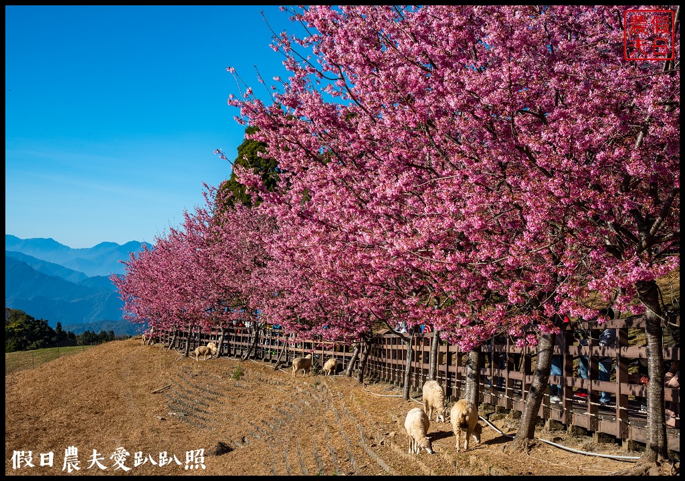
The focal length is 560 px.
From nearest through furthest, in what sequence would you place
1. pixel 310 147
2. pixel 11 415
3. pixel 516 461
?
pixel 516 461, pixel 310 147, pixel 11 415

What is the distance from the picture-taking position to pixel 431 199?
836 cm

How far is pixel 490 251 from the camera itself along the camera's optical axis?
7.65 m

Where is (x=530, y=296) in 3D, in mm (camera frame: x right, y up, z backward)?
(2667, -800, -7875)

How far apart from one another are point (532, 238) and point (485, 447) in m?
3.44

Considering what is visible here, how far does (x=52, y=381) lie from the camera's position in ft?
86.4

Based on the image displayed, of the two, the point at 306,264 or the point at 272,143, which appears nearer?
the point at 272,143

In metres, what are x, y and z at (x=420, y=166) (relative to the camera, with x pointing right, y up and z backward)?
(1.17, 1.11, -8.34)

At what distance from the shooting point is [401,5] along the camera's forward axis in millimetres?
8469

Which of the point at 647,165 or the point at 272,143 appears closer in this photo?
the point at 647,165

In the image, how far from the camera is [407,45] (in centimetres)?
804

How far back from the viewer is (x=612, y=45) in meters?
7.48

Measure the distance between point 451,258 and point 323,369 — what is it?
46.2ft

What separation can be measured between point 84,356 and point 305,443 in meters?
27.1

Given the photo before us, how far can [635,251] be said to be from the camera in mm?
6461

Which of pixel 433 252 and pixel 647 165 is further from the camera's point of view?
pixel 433 252

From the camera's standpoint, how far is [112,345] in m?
39.7

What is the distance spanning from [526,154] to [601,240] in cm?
140

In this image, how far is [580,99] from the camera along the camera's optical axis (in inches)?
268

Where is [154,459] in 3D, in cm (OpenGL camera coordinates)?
(-462, -537, -1364)

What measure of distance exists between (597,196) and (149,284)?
113 ft

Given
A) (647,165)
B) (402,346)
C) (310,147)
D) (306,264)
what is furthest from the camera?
(402,346)

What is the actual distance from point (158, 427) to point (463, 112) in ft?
46.9
